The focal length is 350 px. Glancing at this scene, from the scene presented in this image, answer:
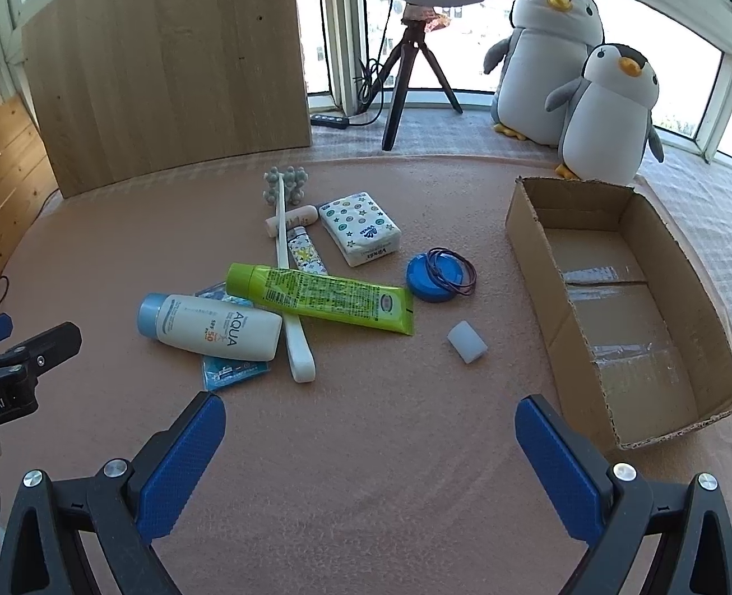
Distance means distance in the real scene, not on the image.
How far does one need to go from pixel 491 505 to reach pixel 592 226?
0.31m

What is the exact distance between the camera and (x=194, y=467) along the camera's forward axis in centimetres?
8.1

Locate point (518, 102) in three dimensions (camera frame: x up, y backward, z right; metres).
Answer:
(0.296, -0.428, 0.230)

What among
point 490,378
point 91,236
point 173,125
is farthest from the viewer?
point 173,125

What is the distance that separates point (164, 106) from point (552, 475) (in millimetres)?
600

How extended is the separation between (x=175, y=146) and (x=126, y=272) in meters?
0.24

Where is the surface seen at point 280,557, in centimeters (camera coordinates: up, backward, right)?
(-17.3, -17.8, -5.7)

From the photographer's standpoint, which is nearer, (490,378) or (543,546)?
(543,546)

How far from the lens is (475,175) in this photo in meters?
0.41

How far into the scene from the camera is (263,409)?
24.6 centimetres

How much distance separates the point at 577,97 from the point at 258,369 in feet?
1.56

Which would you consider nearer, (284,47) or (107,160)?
(284,47)

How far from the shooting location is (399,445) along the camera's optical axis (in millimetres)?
225

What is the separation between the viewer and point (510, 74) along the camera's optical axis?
0.41 metres

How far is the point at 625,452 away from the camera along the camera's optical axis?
15.0cm

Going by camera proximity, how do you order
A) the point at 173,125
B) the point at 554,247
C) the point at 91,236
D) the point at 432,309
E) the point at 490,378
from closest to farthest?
the point at 490,378, the point at 432,309, the point at 554,247, the point at 91,236, the point at 173,125

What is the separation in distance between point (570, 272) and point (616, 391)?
0.417 ft

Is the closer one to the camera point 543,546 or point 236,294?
point 543,546

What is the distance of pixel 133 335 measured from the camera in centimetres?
29.1

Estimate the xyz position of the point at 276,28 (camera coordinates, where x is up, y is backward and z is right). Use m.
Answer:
(0.358, -0.349, -0.120)

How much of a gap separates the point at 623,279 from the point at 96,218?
2.404ft

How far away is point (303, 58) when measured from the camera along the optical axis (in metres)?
0.39

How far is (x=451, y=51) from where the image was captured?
487 millimetres
